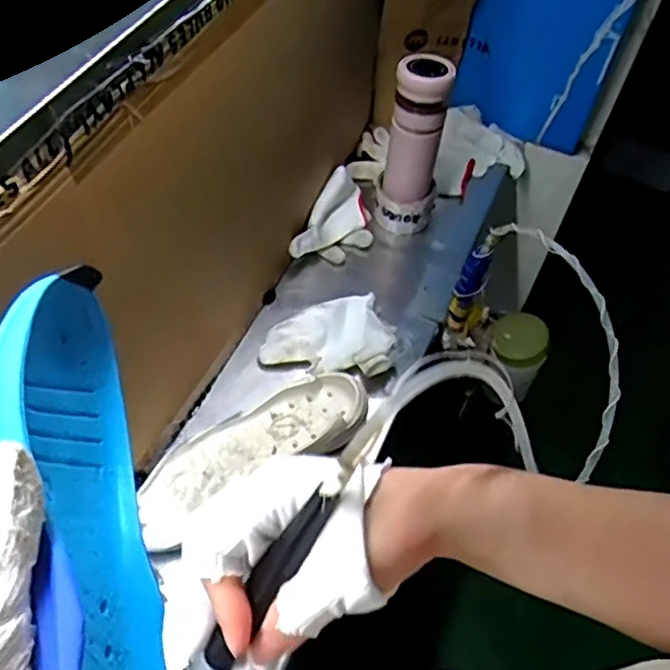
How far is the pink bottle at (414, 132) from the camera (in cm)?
85.9
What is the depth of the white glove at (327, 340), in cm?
80.1
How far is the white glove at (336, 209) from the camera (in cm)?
89.5
